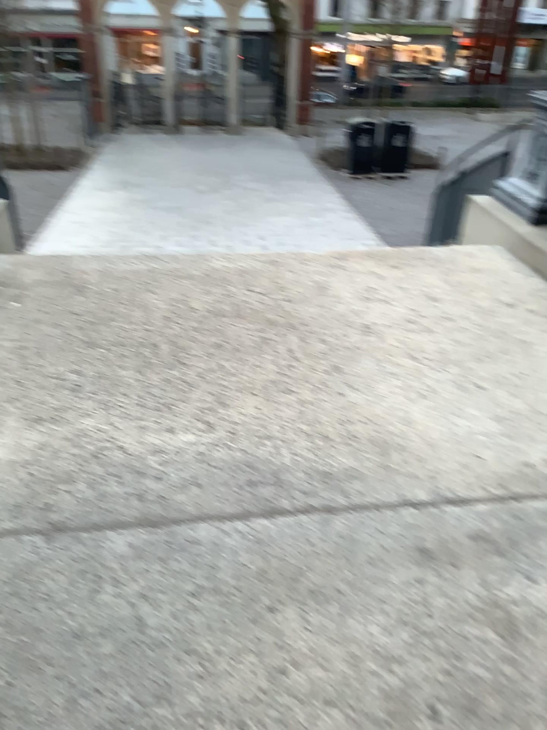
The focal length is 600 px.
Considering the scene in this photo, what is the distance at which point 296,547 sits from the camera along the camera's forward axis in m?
1.83

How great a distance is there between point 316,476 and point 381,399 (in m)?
0.58

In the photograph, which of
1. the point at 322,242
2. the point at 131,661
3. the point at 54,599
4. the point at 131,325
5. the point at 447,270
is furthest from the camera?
the point at 322,242

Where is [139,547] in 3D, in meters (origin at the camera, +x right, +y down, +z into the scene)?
(-0.40, 0.57, 1.82)

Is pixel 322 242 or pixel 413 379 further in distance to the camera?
pixel 322 242

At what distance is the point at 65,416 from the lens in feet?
7.81

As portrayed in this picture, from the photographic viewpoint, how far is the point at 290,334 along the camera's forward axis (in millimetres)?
3039

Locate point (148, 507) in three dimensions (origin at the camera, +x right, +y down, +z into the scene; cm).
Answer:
(-40, 49, 196)

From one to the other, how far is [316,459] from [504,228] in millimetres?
2939

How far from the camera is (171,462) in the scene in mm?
2156

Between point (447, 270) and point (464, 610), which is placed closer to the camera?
point (464, 610)

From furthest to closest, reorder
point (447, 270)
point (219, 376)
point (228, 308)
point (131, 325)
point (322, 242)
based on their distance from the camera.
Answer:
point (322, 242)
point (447, 270)
point (228, 308)
point (131, 325)
point (219, 376)

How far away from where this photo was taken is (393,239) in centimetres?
440

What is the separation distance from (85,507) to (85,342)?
1144 millimetres

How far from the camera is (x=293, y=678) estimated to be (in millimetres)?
1485

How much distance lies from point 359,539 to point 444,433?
0.67 meters

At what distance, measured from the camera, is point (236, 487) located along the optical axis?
205cm

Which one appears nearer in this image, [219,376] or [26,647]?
[26,647]

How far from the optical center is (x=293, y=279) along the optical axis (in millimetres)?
3646

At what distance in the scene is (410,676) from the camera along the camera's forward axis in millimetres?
1494

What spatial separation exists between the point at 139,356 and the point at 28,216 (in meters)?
2.31

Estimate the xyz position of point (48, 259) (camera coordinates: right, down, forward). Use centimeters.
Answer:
(-141, -61, 379)

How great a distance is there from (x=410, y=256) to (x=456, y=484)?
2.21m
